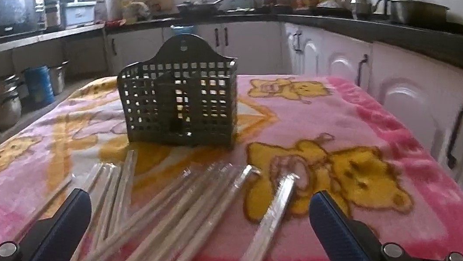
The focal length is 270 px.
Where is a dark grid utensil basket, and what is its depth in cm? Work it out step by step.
Location: (179, 102)
Edges: (175, 145), (179, 35)
Size in pixels = √((179 - 175)² + (145 - 35)²) = 110 px
Physical size ≈ 16.9 cm
Distance from the camera = focal length · physical size / size in pixels = 270 · 16.9 / 110 = 41.5 cm
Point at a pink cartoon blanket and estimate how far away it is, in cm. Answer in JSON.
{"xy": [400, 181], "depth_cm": 26.5}
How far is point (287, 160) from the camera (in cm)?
35.0
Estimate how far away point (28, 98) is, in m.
1.27
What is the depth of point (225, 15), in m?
1.77
